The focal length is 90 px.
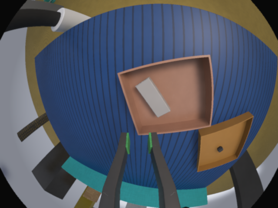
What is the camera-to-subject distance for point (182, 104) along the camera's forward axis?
0.593 feet

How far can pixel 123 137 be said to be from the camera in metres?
0.106

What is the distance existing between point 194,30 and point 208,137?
25.6 cm

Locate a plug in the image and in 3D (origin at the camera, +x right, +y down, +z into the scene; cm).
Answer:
[219, 149], at (24.7, 13.8, 19.1)

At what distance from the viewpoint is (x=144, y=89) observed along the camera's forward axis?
0.559 feet

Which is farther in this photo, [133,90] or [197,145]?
[197,145]

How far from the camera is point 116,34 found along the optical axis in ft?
0.505

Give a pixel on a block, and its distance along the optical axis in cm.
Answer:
(153,97), 17.2 cm

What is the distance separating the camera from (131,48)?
16.2 centimetres

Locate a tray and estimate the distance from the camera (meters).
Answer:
[177,91], 0.172 meters

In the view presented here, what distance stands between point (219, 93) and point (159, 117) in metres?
0.148

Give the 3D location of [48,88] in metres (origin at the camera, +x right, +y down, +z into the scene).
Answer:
(-0.412, -0.070, 0.288)

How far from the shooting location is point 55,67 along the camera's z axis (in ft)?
0.752

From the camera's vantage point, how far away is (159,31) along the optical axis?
13.6cm

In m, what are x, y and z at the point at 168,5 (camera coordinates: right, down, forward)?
(0.056, -0.189, 0.105)

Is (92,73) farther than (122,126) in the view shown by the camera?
No

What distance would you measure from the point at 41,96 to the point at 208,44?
2.422ft

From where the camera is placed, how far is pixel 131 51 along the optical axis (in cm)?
16.5

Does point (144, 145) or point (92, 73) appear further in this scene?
point (144, 145)
